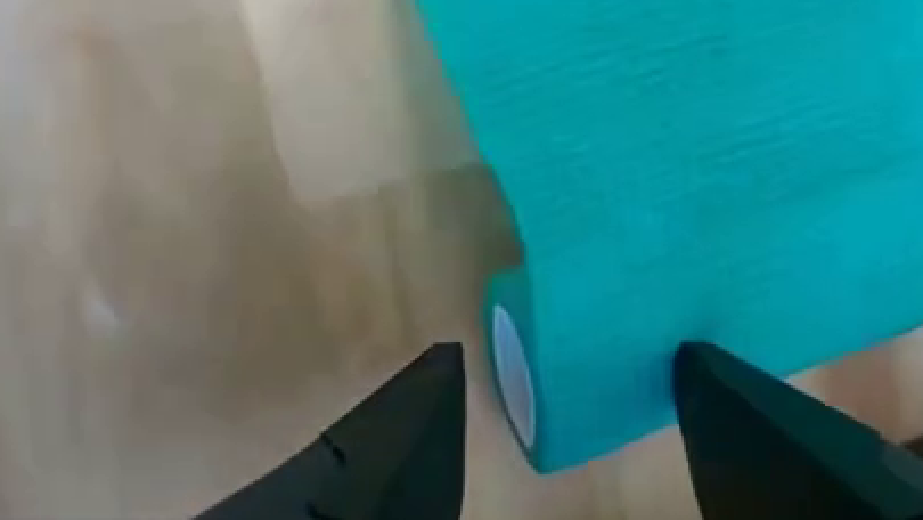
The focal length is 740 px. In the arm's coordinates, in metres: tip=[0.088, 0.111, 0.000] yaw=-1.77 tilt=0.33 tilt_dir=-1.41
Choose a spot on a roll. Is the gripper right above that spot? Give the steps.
Roll: at (725, 10)
Going straight down, the gripper lands at: (583, 371)
Gap right in the image ≈ 0.023 m
Gap up in the image ≈ 0.052 m
Image right, in the arm's axes = (cos(yaw), sin(yaw)) = (cos(-1.77), sin(-1.77)) = (-0.198, -0.980)
Image up, in the arm's axes = (-sin(yaw), cos(yaw)) = (0.980, -0.198)
Move = gap right × image right + gap up × image up = 0.023 × (-0.198, -0.980) + 0.052 × (0.980, -0.198) = (0.046, -0.033) m
Goal = tip + move = (0.088, 0.111) + (0.046, -0.033) = (0.134, 0.078) m
Distance to move = √(0.046² + (-0.033)²) = 0.057 m
Lined up (within 0.02 m)? 0.057 ≥ 0.02, so no
